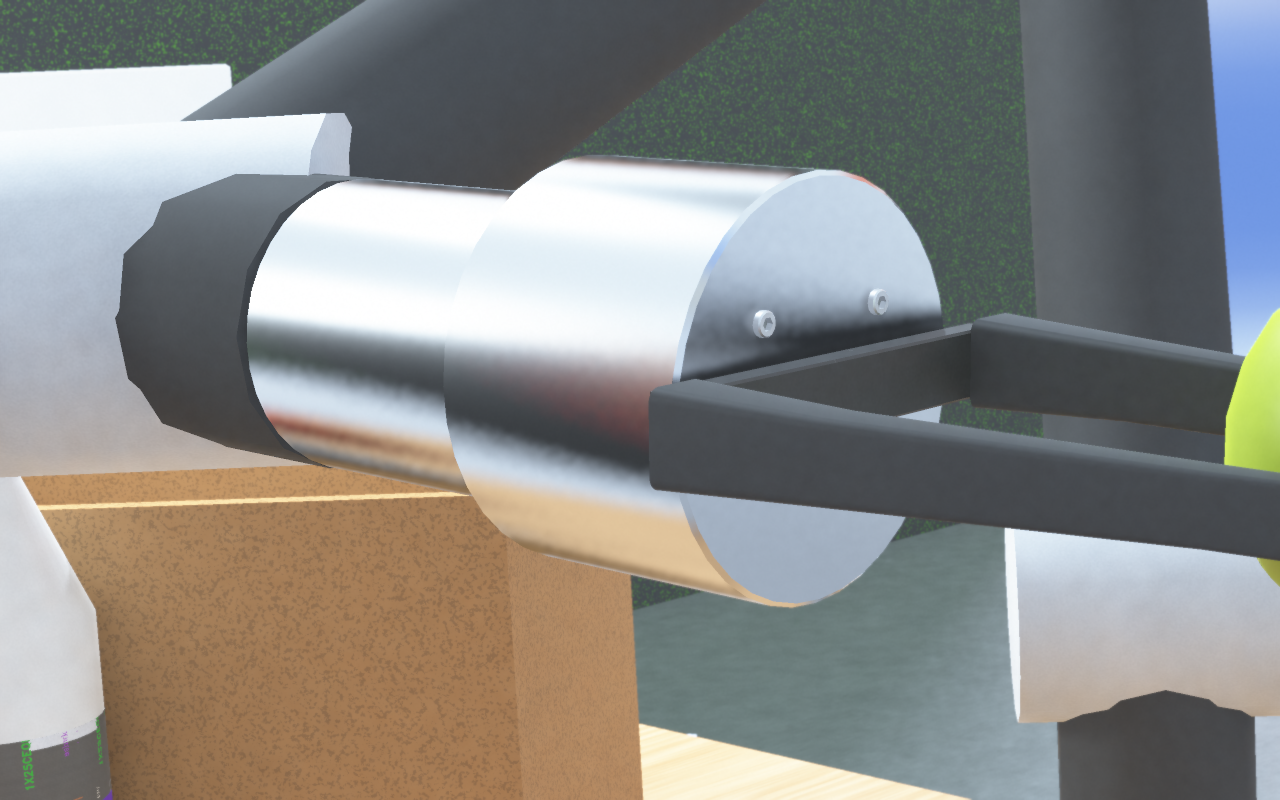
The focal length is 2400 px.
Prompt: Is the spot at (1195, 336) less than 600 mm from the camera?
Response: no

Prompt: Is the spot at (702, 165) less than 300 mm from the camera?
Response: no

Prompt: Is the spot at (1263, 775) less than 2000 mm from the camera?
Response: no

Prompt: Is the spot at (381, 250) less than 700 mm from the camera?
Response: yes

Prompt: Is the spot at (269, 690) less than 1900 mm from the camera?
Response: yes

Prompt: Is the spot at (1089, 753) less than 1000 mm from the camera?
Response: yes

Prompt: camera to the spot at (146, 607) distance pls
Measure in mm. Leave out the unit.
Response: 899

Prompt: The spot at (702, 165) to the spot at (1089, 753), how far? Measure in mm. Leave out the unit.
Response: 392

